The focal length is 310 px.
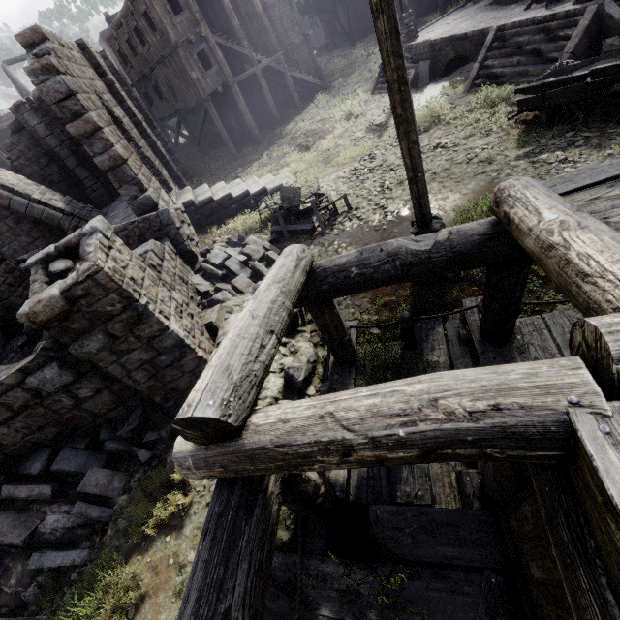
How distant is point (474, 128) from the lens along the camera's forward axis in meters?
10.5

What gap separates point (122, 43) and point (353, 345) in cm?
2903

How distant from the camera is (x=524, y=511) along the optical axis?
2354 millimetres

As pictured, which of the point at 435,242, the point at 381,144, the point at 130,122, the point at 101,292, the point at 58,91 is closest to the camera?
the point at 435,242

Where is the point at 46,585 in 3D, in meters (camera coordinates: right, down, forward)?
(-3.94, 4.13, 4.64)

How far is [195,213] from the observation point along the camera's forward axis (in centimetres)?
1324

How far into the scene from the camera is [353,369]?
17.8ft

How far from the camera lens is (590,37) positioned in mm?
9562

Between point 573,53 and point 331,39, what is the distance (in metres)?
40.4

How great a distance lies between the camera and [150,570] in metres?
4.45

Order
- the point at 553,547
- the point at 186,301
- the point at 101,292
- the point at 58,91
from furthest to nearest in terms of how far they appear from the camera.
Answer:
1. the point at 58,91
2. the point at 186,301
3. the point at 101,292
4. the point at 553,547

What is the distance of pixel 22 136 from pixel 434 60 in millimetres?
22643

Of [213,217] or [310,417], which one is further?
[213,217]

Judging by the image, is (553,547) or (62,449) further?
(62,449)

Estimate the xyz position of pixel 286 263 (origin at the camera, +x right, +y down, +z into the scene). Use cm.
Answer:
(-25, -49, 329)

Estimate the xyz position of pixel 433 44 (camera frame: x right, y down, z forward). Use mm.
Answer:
(6014, -12948, 15094)

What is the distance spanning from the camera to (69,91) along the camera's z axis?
842 centimetres

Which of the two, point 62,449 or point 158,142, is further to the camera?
point 158,142

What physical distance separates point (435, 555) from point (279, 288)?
3253 mm

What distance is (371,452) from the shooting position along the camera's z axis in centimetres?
153

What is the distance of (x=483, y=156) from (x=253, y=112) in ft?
69.4

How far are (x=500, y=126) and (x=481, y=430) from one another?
11.9 meters

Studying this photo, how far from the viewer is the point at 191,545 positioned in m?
4.53
